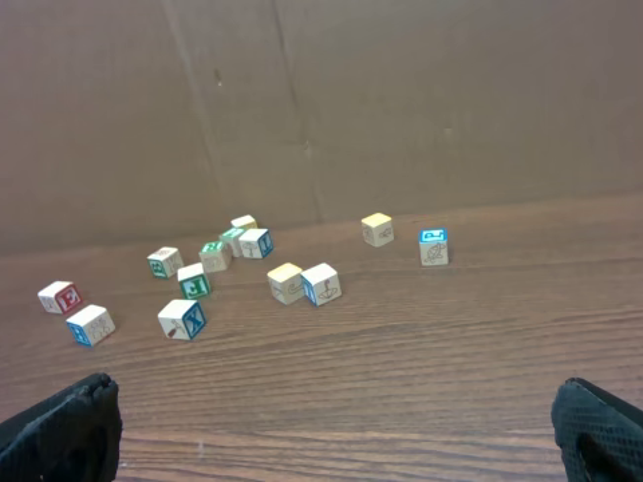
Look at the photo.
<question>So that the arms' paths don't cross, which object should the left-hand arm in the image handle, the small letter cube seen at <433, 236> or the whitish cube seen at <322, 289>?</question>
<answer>the whitish cube</answer>
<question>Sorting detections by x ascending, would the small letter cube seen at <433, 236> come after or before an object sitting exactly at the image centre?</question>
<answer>after</answer>
